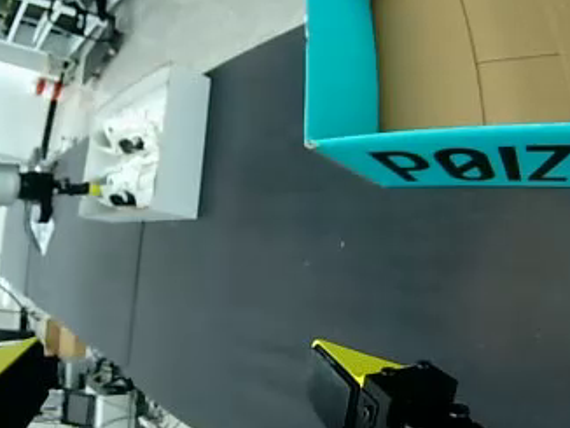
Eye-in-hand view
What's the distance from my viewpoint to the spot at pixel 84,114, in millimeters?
Depth: 3539 millimeters.
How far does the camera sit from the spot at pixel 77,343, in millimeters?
Roughly 2382 millimeters.
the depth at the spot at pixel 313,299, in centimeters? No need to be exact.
Looks like 48 centimeters.
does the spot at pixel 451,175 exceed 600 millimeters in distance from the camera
no
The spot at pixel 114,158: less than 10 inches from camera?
no
